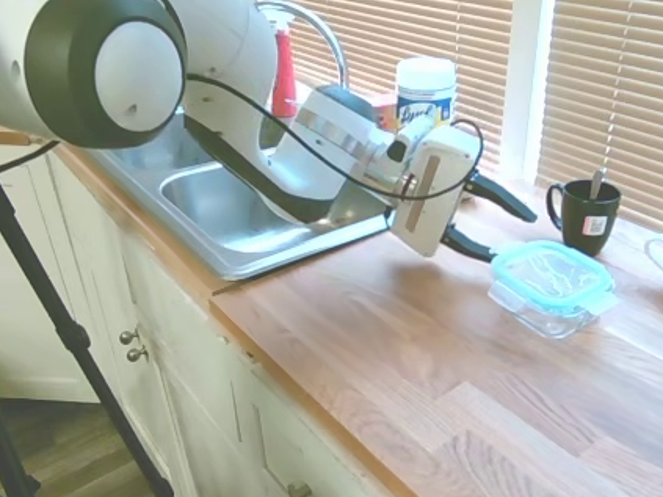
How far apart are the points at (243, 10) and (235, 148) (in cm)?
13.9
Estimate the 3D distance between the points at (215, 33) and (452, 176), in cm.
35.4
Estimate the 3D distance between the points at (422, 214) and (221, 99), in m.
0.35
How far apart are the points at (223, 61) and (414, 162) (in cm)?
30.6
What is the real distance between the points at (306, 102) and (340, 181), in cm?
10.4
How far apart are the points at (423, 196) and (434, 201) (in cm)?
1.7
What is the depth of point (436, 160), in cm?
79.5
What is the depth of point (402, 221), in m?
0.88
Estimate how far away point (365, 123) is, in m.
0.76
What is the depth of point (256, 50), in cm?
58.7
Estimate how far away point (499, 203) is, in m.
0.79
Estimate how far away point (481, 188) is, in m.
0.79
